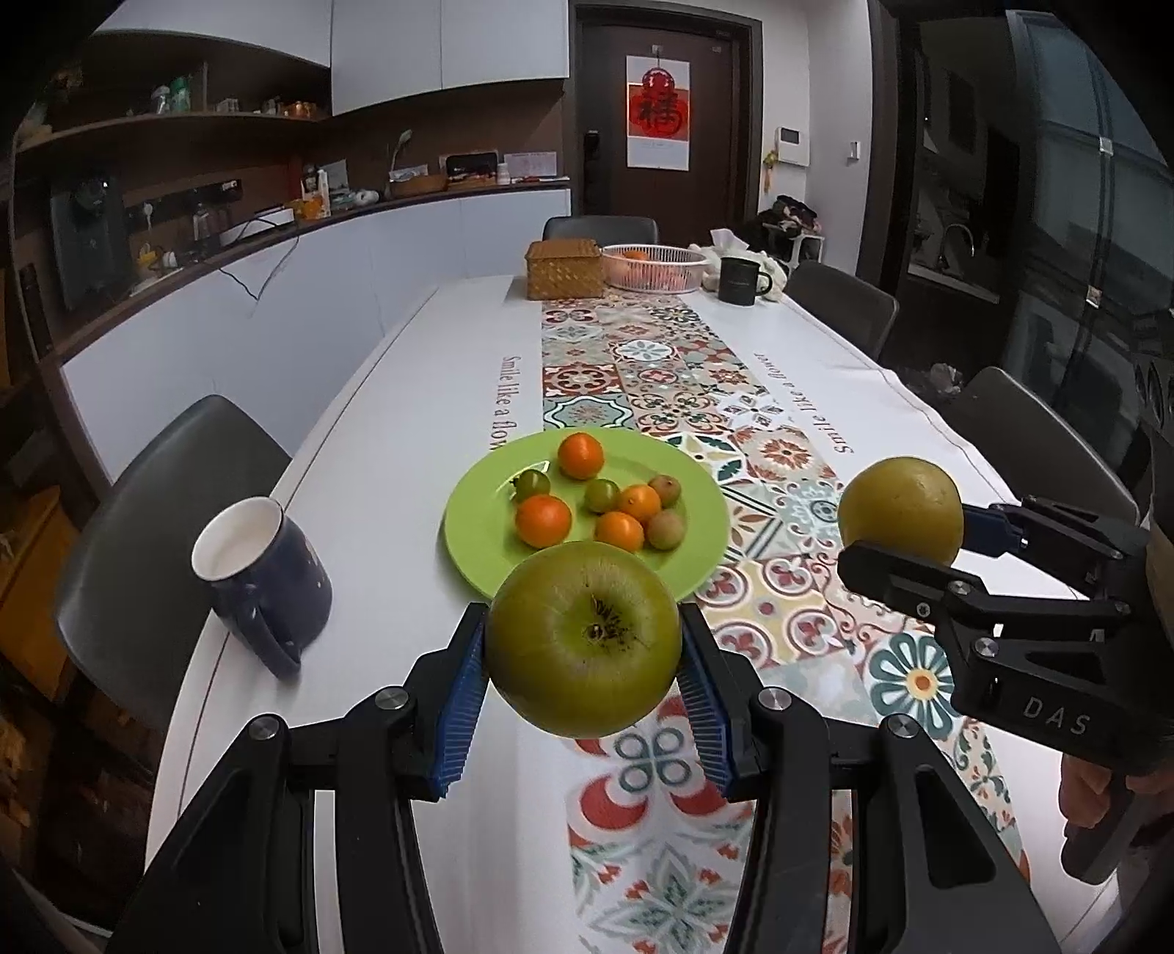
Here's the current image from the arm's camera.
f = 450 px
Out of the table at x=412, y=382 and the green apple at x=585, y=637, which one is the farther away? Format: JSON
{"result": "table"}
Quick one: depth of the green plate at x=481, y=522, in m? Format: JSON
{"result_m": 0.343}
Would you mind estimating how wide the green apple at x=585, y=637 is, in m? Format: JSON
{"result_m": 0.048}
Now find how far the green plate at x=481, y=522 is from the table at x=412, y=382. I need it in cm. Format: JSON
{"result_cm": 33.4}
